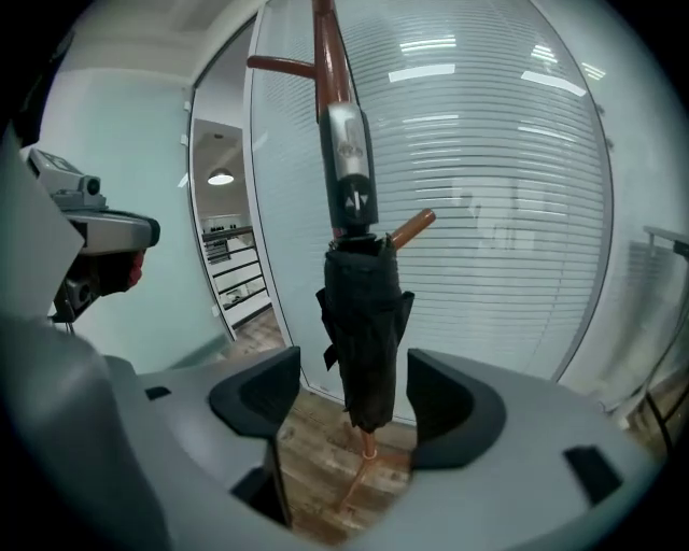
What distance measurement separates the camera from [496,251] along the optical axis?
27.6cm

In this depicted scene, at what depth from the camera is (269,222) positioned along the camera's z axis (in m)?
0.529

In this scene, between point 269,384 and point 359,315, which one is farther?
point 359,315

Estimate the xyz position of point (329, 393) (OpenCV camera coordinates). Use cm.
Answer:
(-8.4, 64.1, 74.0)

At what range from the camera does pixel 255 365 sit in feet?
0.207

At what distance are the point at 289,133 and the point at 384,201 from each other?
37.2cm

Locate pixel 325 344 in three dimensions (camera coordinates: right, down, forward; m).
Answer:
(-0.080, 0.287, 0.607)

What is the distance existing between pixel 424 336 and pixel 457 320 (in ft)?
0.331

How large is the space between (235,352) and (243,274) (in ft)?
3.456

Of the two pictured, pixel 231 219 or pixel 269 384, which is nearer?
pixel 269 384

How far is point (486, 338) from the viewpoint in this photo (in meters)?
0.339

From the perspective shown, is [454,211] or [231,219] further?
[231,219]

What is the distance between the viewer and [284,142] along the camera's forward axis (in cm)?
41.0

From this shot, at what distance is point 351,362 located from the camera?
3.64 inches

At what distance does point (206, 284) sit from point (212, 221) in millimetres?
2627

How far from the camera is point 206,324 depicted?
1085mm

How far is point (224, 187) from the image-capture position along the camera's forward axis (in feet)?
9.283

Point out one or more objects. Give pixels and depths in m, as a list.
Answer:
- umbrella [364, 339]: 0.091 m
